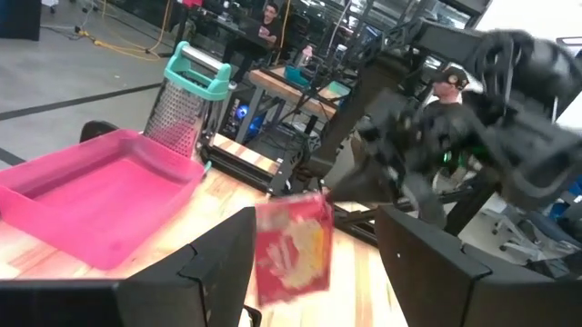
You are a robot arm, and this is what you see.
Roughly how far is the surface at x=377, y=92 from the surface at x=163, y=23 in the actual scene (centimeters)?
527.5 centimeters.
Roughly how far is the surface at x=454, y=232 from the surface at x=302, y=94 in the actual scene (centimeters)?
151.3 centimeters.
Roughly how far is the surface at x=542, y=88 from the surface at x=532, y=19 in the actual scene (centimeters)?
504.4 centimeters.
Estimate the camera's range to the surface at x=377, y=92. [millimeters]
534 millimeters.
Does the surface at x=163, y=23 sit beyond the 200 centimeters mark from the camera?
Yes.
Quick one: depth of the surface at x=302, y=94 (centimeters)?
202.3 centimeters.
